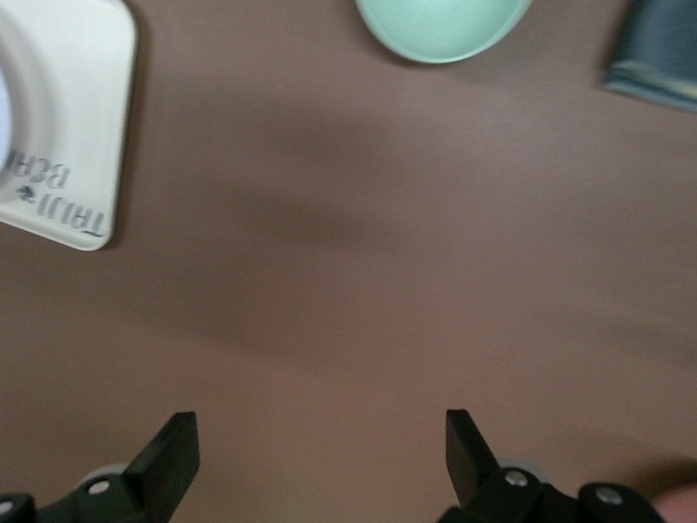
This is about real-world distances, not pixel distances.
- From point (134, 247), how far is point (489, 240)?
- Around 388 millimetres
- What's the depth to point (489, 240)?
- Around 419 millimetres
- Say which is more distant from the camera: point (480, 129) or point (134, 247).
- Point (134, 247)
